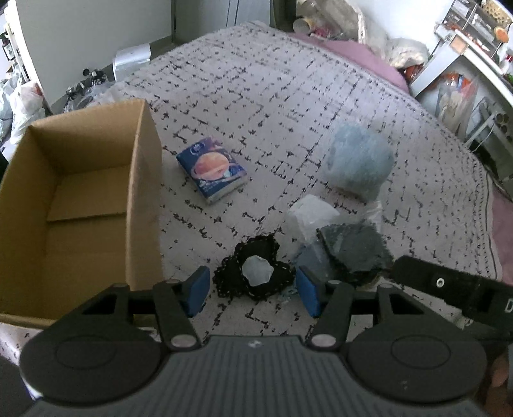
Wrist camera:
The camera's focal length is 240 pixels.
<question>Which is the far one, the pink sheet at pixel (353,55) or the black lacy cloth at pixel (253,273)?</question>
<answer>The pink sheet</answer>
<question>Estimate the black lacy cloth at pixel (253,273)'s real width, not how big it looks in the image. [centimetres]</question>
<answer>5.8 cm</answer>
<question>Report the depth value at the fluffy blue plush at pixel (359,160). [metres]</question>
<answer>0.214 m</answer>
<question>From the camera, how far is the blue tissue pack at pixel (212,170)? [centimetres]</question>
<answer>24.2 cm</answer>
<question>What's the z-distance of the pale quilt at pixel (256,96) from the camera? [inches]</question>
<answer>13.3 in</answer>
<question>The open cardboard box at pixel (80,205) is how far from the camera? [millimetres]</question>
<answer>216 mm</answer>
